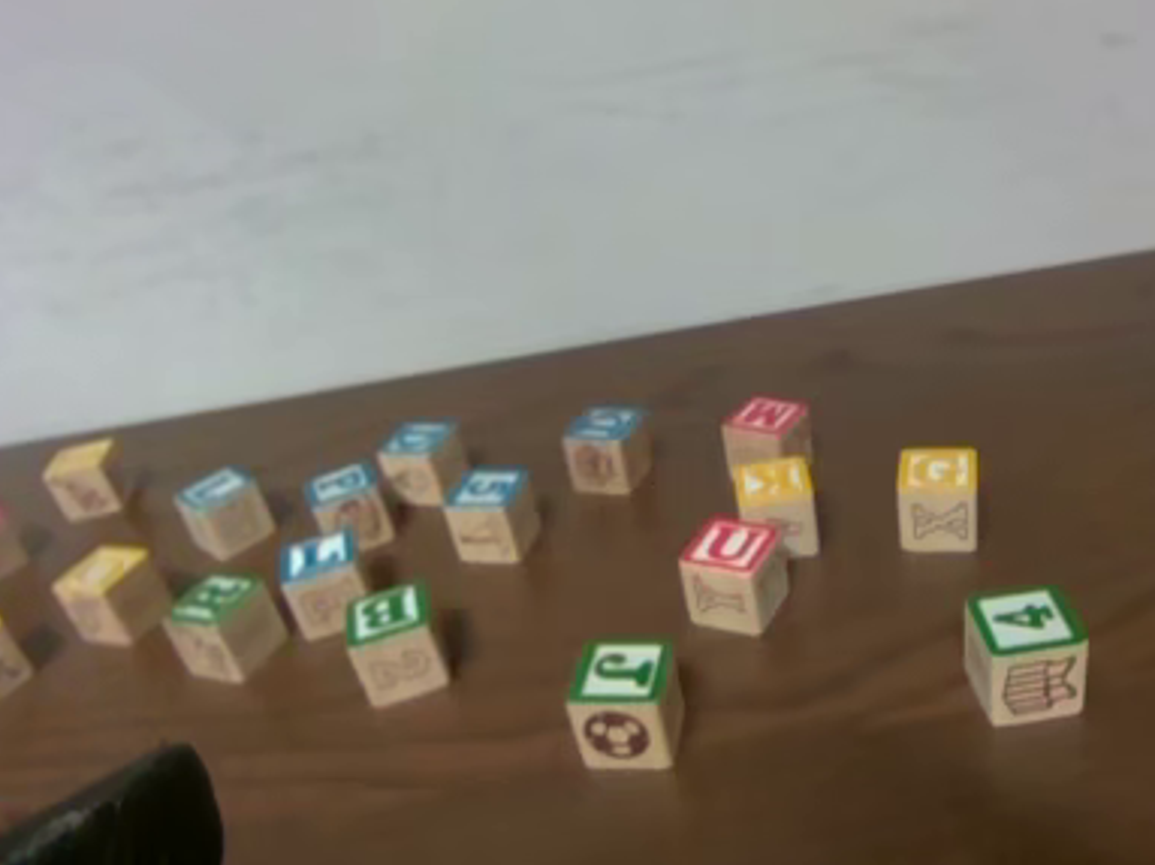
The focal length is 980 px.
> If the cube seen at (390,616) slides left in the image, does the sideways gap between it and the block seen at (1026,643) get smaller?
No
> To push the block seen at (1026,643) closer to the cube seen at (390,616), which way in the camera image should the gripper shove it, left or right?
Left
